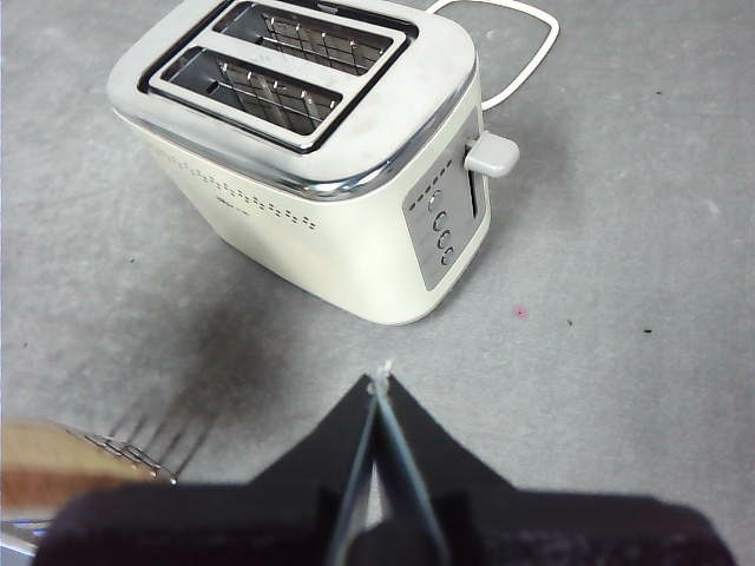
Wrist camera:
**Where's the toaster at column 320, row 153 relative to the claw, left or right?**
Left.

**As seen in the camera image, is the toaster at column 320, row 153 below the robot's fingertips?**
No.

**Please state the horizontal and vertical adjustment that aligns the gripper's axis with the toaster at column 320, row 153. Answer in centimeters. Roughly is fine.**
Left 4 centimeters and up 3 centimeters.

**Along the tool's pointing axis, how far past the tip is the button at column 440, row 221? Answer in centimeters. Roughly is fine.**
22 centimeters.

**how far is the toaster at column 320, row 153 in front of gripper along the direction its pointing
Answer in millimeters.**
184 millimeters.

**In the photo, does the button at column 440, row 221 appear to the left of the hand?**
No.

